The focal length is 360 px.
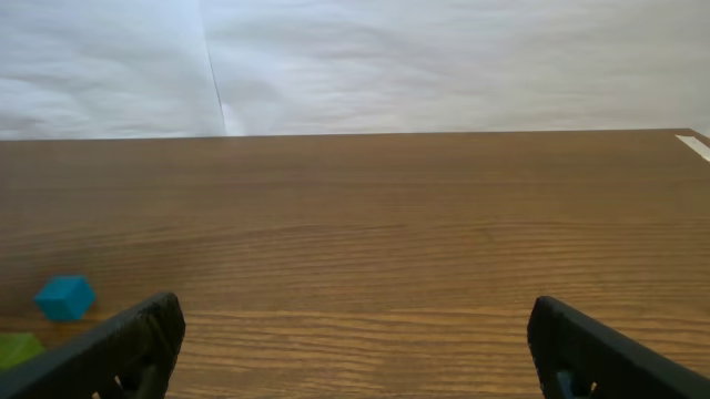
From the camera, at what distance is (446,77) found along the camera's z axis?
0.571 meters

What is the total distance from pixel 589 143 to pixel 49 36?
0.852 m

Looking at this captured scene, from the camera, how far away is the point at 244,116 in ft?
2.027

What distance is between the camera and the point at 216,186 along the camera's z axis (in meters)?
0.494

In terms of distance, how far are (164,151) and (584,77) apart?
680 millimetres

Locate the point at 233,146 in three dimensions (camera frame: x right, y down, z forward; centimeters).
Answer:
(-19.8, -9.4, 60.0)

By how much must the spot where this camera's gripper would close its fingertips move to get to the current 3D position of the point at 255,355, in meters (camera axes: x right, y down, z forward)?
(-0.074, 0.085, 0.175)

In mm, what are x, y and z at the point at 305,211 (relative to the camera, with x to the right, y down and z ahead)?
(-57, 9, 436)

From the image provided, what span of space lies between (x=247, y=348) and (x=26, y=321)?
0.202 m

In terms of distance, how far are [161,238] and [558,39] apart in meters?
0.605

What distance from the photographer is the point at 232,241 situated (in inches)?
15.50

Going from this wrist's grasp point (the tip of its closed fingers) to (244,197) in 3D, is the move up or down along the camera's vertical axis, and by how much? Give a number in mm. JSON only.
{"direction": "up", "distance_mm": 38}

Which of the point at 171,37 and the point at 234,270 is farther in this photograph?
the point at 171,37

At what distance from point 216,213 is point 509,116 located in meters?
0.484

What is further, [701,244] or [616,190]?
[616,190]

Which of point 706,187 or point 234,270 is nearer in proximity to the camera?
point 234,270

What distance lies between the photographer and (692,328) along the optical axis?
283 millimetres

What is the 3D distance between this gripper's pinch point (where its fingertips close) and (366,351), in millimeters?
194

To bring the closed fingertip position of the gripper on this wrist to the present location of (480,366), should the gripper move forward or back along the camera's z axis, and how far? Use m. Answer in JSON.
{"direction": "forward", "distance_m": 0.162}

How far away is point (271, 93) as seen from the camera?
0.594 metres

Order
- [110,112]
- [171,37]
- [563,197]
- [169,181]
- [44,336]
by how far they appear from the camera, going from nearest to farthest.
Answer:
[44,336] → [563,197] → [169,181] → [171,37] → [110,112]

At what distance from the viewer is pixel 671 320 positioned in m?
0.289

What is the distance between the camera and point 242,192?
0.478 metres

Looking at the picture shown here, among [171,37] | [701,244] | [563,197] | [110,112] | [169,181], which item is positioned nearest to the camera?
[701,244]

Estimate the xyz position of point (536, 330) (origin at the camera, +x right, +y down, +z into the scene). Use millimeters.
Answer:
(48, 33, 95)

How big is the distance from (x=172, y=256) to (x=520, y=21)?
1.826 feet

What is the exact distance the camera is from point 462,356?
269 mm
